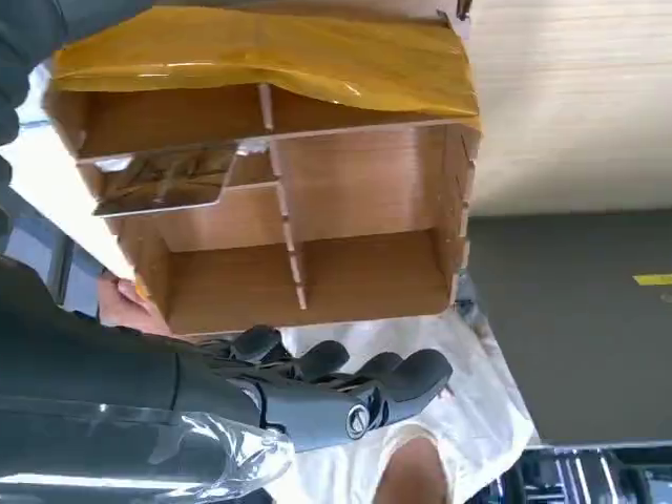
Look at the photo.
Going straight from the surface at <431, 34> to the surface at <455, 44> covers 1.3 centimeters.
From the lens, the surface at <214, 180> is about 18.6 centimeters away.
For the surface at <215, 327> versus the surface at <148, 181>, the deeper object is the surface at <215, 327>.
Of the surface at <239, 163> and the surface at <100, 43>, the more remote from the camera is the surface at <239, 163>.
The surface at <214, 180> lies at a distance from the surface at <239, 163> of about 5.3 centimeters.
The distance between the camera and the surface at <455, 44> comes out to 22.2 centimeters.
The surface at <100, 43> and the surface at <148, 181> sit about 6.9 centimeters from each other.
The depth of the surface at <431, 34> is 22.2 centimeters.
